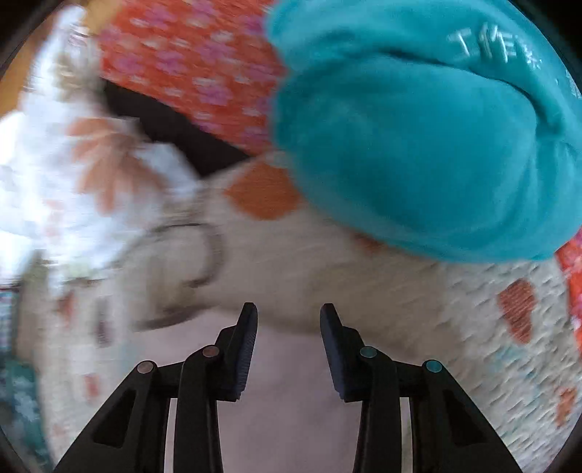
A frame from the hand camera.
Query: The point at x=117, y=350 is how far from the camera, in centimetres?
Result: 21.2 cm
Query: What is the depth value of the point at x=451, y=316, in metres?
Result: 0.136 m
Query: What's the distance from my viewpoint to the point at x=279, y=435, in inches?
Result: 4.2 in
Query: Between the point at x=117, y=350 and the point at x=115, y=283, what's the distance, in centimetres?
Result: 10.3 cm
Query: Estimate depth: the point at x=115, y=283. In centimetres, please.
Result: 26.2 cm
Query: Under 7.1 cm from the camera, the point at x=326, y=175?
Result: No
